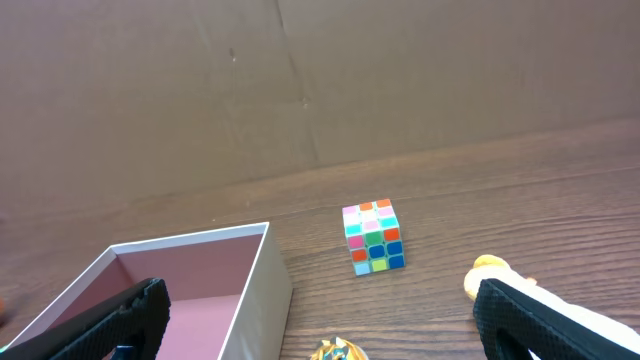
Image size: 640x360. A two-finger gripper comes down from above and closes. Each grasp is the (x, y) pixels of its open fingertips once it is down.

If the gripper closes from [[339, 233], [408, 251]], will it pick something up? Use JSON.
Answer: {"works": true}

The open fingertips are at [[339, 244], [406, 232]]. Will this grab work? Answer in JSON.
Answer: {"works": true}

